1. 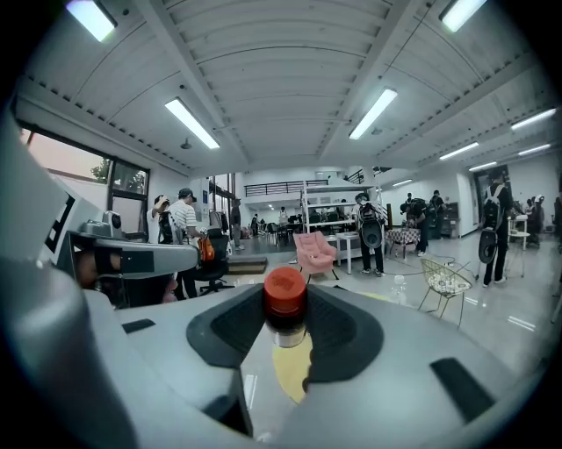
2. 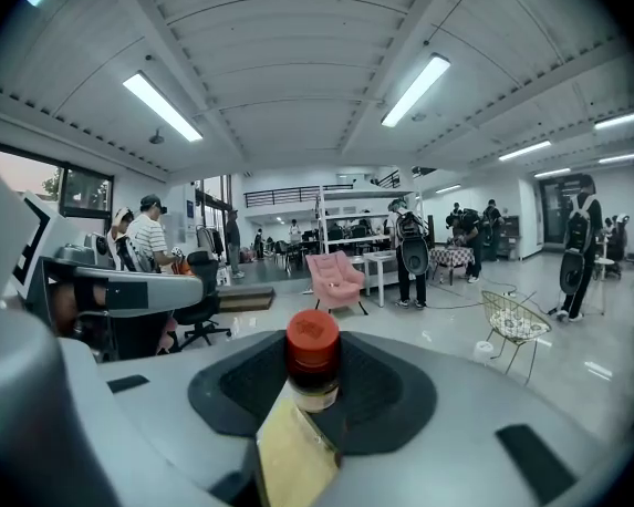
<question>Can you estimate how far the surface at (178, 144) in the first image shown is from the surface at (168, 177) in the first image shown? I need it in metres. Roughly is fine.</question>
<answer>My estimate is 1.1 m.</answer>
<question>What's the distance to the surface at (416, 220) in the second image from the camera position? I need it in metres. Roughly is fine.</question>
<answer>2.0 m from the camera.</answer>
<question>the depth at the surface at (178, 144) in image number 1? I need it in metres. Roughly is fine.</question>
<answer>It's 2.2 m away.</answer>
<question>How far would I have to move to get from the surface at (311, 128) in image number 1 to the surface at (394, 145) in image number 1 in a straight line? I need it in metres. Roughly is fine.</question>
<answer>roughly 2.3 m</answer>
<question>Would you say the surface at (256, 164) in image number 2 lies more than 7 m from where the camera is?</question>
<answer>nope</answer>
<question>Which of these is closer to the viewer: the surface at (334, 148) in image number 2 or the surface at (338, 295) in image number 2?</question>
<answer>the surface at (338, 295) in image number 2</answer>
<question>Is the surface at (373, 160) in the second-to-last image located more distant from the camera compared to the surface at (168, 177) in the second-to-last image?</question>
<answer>yep</answer>
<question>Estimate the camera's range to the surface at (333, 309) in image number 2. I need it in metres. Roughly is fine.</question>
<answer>Maybe 2.4 m.</answer>
